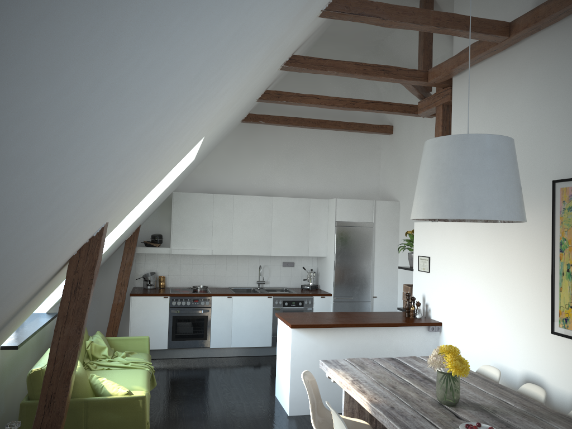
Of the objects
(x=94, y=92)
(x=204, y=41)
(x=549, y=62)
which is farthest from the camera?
(x=549, y=62)

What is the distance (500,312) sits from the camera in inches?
174

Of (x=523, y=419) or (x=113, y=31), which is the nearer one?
(x=113, y=31)

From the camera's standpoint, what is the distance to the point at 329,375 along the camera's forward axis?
3.86 m

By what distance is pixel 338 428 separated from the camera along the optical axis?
2.97 meters

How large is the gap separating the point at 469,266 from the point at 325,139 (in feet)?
13.2

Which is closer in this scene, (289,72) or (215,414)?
(215,414)

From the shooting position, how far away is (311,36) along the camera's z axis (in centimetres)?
536

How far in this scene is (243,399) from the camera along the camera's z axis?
5.38 m

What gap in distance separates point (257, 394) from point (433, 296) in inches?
88.8

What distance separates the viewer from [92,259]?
2.83 m

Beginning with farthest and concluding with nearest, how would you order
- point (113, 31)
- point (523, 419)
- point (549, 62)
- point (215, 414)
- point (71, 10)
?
1. point (215, 414)
2. point (549, 62)
3. point (523, 419)
4. point (113, 31)
5. point (71, 10)

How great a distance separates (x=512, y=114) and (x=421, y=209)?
194 centimetres

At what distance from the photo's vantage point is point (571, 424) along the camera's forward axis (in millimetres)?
2867

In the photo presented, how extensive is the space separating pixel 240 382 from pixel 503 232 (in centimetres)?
348

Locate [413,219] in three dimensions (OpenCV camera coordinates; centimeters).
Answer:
(81, 3, 315)

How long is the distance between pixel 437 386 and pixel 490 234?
1.95 m

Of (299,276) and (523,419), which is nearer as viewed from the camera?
(523,419)

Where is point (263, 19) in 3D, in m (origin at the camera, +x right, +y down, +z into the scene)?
(-0.08, -0.72, 1.84)

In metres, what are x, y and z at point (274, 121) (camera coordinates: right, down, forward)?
(-0.18, -1.44, 7.65)

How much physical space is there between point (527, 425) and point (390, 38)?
589 centimetres

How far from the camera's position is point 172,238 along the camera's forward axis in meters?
7.22

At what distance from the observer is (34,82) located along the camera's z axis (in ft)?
2.20
